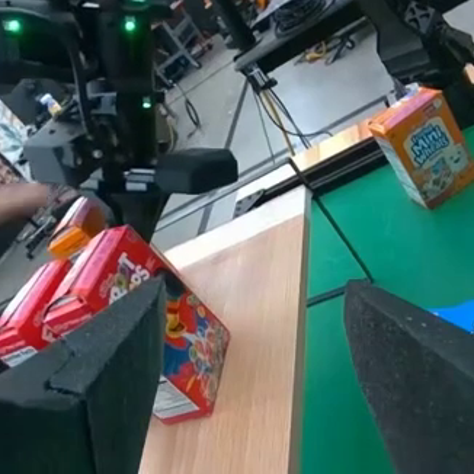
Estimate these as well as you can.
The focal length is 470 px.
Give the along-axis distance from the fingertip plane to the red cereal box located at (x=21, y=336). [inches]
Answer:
6.3
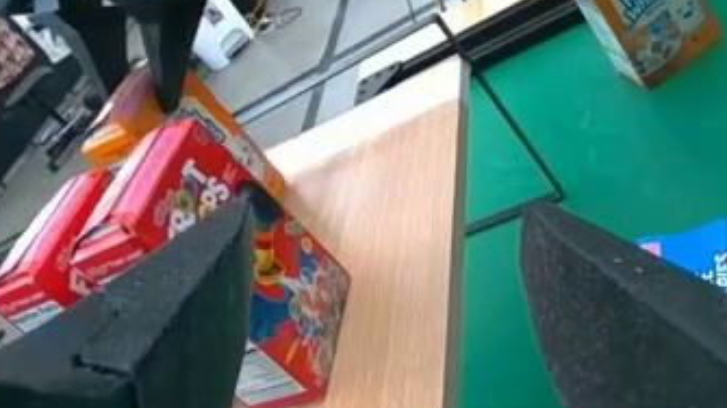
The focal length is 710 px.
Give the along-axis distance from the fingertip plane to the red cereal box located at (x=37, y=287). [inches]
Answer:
6.4
